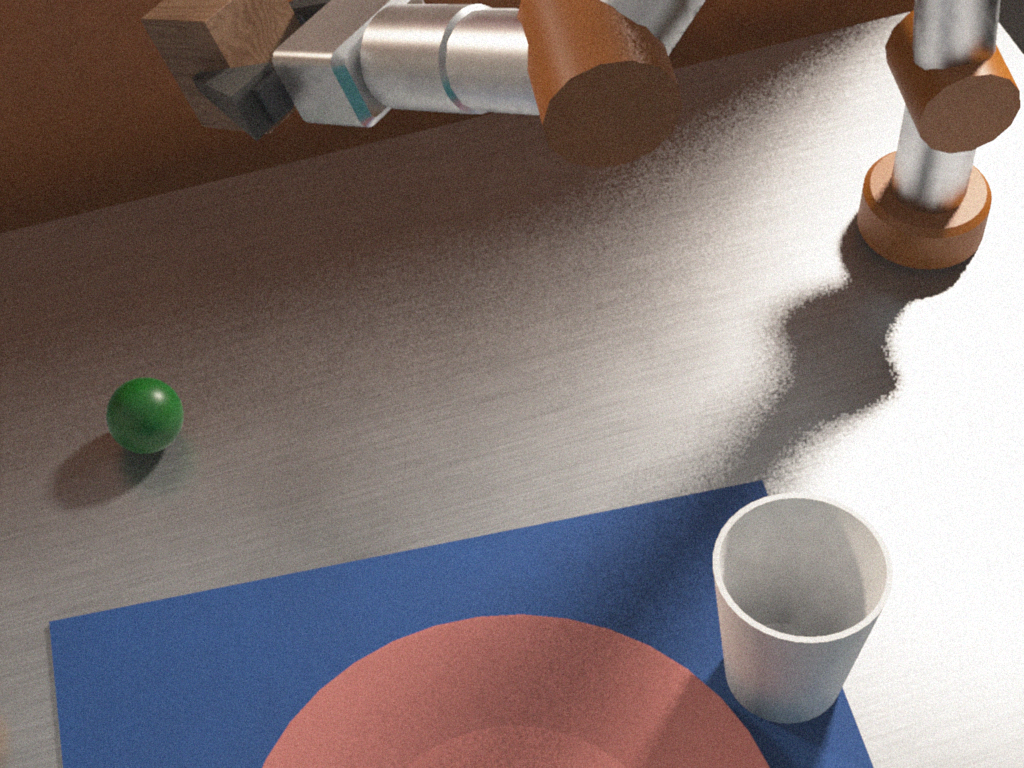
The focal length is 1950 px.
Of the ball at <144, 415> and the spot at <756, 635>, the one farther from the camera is the ball at <144, 415>.
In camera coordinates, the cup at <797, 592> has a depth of 1.001 m.
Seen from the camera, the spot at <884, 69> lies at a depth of 1.297 m.
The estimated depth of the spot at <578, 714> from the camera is 0.983 m.
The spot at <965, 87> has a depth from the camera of 1.073 m.
